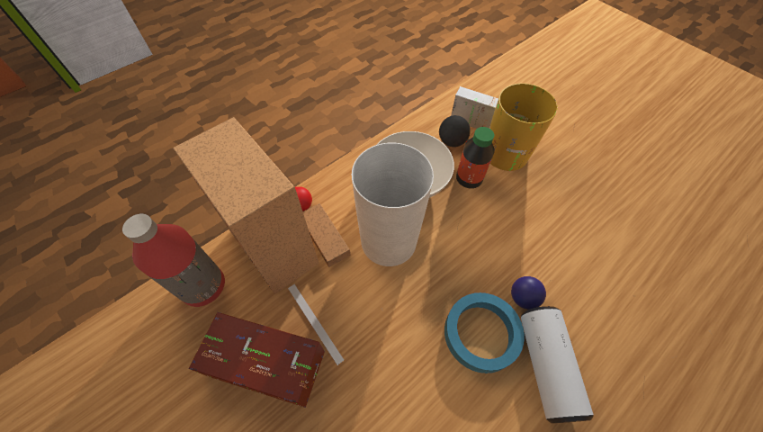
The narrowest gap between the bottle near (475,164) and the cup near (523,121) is 1 inch.
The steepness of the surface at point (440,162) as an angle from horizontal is 52°.
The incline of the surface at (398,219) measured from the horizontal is 89°.
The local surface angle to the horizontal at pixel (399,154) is 89°.
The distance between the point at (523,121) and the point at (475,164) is 6 inches.
